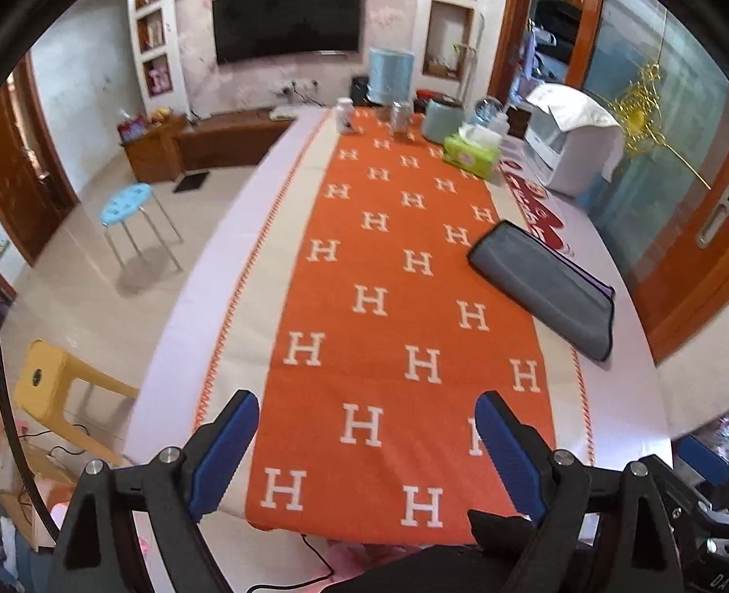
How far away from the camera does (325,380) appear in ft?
1.117

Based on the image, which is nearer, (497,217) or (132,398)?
(497,217)

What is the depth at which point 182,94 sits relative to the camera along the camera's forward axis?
5.593ft

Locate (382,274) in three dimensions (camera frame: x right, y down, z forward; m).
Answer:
(0.027, -0.033, 0.446)

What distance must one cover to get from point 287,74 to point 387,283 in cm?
221.3

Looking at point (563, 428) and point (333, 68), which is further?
point (333, 68)

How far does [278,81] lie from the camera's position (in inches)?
70.57

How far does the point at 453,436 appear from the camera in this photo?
305 millimetres

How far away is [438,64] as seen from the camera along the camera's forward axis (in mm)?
1582

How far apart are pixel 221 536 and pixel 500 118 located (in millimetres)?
1626

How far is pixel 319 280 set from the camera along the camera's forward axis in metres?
0.431

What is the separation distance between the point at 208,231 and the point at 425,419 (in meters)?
1.703

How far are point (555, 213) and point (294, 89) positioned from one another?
2099mm

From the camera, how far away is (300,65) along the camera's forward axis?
5.570ft

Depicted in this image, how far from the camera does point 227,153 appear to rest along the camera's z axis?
1.927 metres

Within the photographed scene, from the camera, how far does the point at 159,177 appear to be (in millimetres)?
1912

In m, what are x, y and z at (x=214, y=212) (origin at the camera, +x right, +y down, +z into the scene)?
(-0.955, -0.545, 1.690)

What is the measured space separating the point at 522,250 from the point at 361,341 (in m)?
0.345

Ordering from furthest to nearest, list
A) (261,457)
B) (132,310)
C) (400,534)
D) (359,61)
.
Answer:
(359,61) > (132,310) > (261,457) > (400,534)

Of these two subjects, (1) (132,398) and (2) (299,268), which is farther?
(1) (132,398)

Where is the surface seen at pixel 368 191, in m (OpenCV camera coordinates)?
(0.007, -0.212, 0.578)

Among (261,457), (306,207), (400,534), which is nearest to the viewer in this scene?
(400,534)

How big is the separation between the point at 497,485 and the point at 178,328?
0.464 metres
